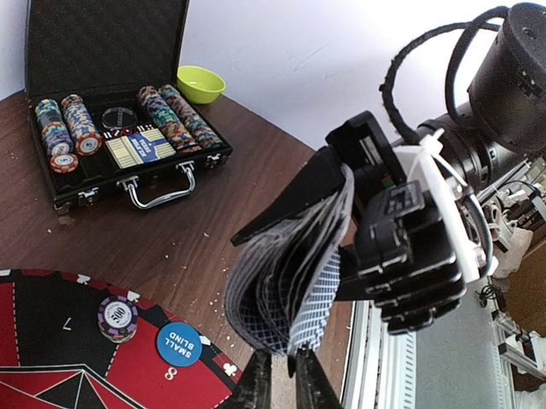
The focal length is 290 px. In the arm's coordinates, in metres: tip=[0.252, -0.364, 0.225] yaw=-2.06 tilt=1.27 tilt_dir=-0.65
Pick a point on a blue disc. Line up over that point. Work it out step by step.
Blue disc: pixel (179, 341)
Where the gripper would land: (284, 359)
Gap right in the picture ≈ -0.017 m
Gap up in the picture ≈ 0.066 m
Picture right, in the arm's axes = (cos(yaw), sin(yaw)) = (cos(-2.06), sin(-2.06)) = (-0.470, -0.883)
Picture up, in the arm's axes = (-sin(yaw), cos(yaw)) = (0.883, -0.470)
Move = gap right × picture right + gap up × picture up = -0.017 × (-0.470, -0.883) + 0.066 × (0.883, -0.470) = (0.066, -0.016) m
New position = tip + move = (0.252, -0.364) + (0.066, -0.016) = (0.318, -0.380) m
Distance to move = √(0.066² + (-0.016)²) = 0.068 m
Lined up before moving (within 0.02 m)? 0.068 ≥ 0.02, so no
